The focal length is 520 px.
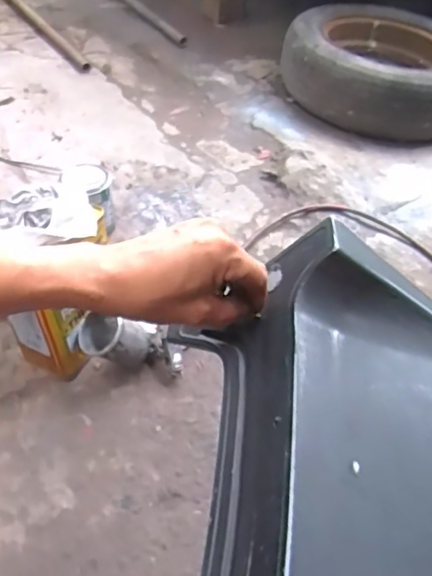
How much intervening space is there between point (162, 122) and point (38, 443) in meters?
0.91

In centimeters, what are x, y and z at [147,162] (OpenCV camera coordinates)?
(-17.0, -30.9, 125.5)

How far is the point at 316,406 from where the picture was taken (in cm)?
35.8

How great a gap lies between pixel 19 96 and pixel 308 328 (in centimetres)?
133.3

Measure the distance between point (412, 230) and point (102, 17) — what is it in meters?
1.39

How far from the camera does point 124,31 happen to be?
1.76m

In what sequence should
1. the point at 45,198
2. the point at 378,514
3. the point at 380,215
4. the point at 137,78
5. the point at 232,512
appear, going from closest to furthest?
1. the point at 378,514
2. the point at 232,512
3. the point at 45,198
4. the point at 380,215
5. the point at 137,78

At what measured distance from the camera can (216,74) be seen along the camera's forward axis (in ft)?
5.19

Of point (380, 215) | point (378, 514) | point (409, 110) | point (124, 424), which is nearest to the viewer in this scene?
point (378, 514)

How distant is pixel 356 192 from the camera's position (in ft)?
3.97

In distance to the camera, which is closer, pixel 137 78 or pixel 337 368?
pixel 337 368

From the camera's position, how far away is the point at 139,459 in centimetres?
79.6

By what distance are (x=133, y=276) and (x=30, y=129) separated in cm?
113.5

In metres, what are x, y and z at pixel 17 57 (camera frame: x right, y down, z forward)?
(-0.621, -0.723, 1.577)

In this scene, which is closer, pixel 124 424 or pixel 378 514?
pixel 378 514

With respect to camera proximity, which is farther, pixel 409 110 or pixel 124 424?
pixel 409 110

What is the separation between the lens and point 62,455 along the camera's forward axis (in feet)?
2.60

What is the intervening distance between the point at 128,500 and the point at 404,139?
3.734 ft

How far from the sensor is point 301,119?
144.4 centimetres

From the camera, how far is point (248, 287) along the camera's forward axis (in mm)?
382

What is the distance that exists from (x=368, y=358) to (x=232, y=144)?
1.05 m

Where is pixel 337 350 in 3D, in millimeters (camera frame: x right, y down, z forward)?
(89, 45, 381)

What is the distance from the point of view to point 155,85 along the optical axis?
1509 millimetres
